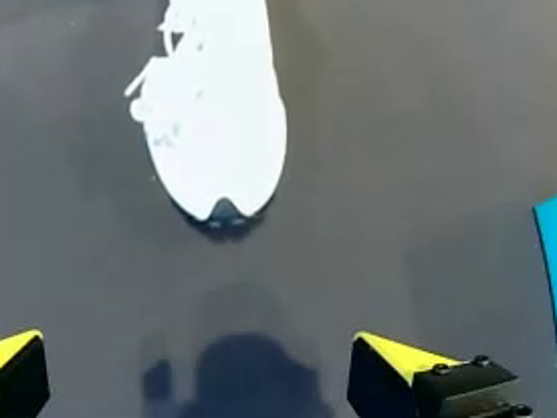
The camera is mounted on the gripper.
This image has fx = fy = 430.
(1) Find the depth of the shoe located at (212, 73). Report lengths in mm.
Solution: Somewhere near 268 mm.
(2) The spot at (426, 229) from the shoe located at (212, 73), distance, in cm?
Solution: Just about 20.7 cm.
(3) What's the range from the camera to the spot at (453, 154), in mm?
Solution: It's about 353 mm away.
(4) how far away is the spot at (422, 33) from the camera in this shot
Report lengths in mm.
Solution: Close to 383 mm.
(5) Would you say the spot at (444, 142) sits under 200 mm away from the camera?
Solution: no
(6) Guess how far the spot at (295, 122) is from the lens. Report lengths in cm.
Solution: 34.8 cm or so.
